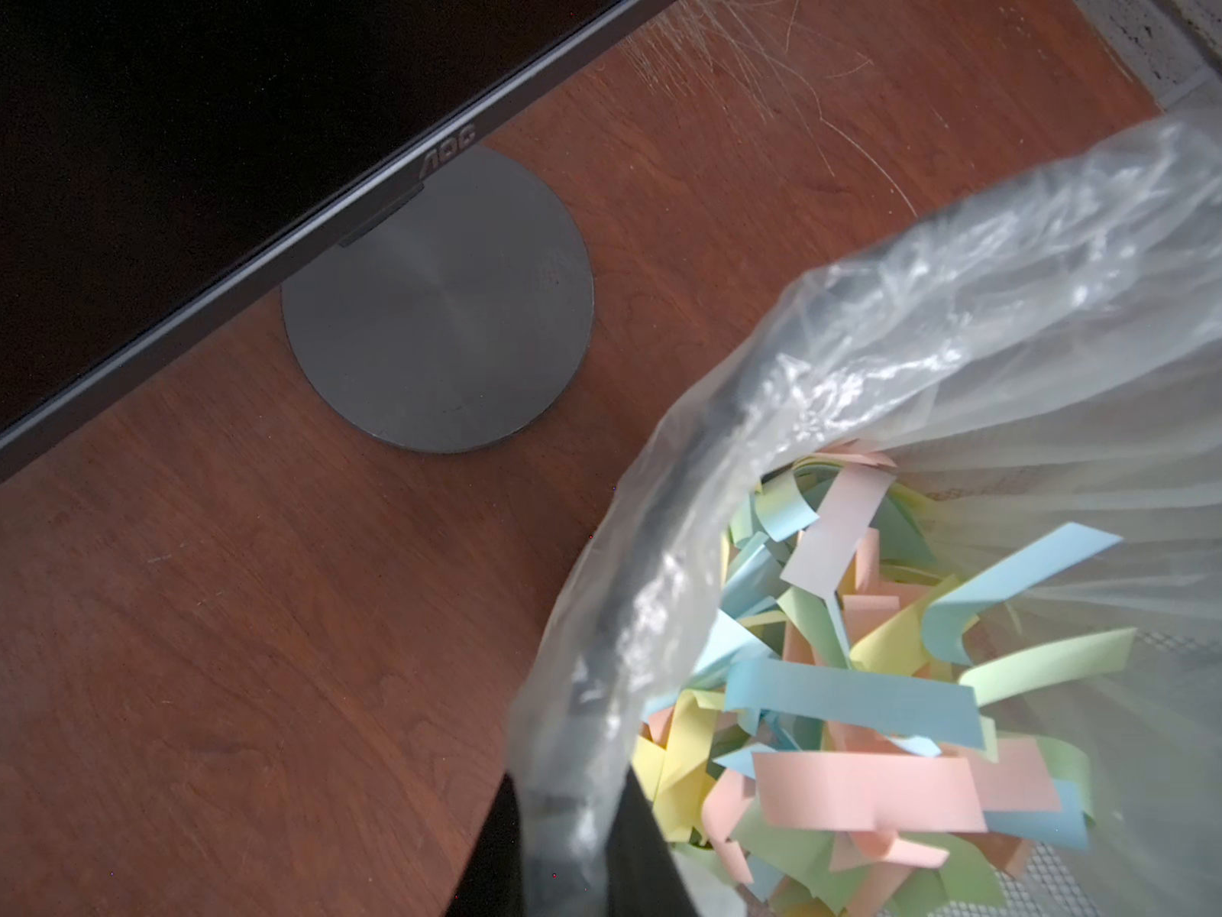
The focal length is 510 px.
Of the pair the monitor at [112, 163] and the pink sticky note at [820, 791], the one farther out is the pink sticky note.
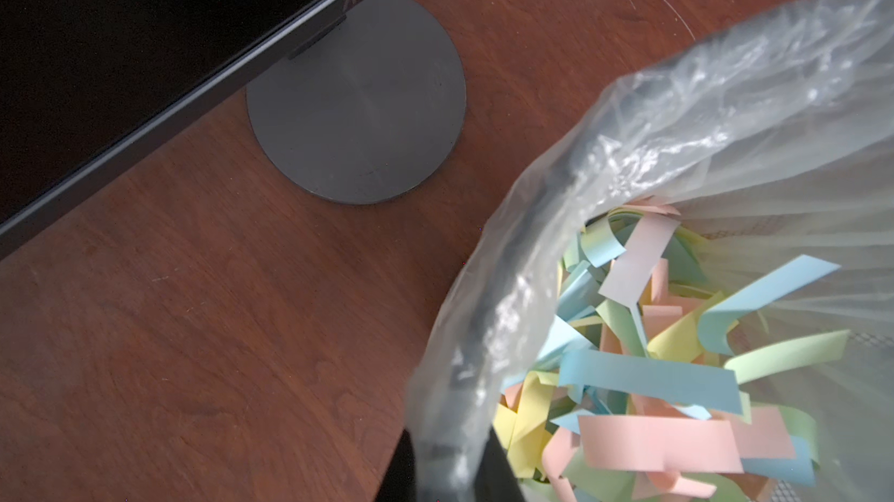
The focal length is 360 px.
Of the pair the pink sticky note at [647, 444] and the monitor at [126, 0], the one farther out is the pink sticky note.
